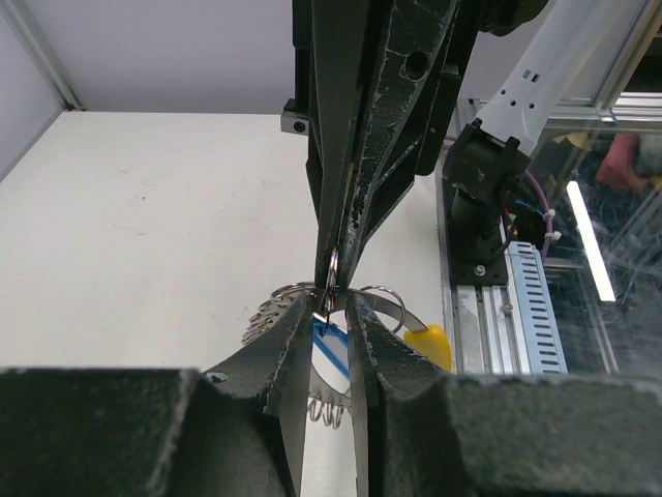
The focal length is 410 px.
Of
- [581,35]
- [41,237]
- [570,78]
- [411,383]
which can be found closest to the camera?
[411,383]

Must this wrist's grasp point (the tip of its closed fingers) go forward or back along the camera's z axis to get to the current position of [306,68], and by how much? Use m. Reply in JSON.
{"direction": "forward", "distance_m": 0.026}

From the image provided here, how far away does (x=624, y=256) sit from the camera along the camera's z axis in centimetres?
51.2

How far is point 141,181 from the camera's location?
641 mm

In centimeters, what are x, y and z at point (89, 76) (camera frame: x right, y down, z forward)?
(-47.3, -34.4, 78.2)

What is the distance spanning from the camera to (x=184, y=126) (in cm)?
72.6

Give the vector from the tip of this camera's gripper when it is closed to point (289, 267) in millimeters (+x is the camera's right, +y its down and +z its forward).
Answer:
(-55, 1, 375)

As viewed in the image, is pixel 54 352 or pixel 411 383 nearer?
pixel 411 383

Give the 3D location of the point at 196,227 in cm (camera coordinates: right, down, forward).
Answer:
(-19.3, -3.6, 57.6)

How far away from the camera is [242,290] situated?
50.7cm

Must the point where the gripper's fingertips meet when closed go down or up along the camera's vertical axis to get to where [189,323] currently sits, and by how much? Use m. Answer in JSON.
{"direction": "down", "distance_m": 0.066}

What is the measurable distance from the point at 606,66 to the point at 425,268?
1.588 ft

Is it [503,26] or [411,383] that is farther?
[503,26]

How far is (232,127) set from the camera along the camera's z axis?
71.7 centimetres

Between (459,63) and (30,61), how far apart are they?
875 millimetres

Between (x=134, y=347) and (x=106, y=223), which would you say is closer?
(x=134, y=347)

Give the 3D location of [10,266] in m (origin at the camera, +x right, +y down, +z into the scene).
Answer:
(-0.439, 0.019, 0.549)

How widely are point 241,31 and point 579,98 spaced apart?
1.960 ft

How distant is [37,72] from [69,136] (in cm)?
14.6

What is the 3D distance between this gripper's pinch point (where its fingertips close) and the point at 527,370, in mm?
366

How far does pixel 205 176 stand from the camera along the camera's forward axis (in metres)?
0.64

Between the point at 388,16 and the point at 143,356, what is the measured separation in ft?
1.48

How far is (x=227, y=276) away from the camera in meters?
0.52

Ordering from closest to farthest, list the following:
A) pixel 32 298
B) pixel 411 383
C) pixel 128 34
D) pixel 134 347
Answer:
1. pixel 411 383
2. pixel 134 347
3. pixel 32 298
4. pixel 128 34

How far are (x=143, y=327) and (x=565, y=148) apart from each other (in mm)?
676

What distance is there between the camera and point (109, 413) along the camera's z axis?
3.2 centimetres

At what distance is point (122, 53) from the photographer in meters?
0.74
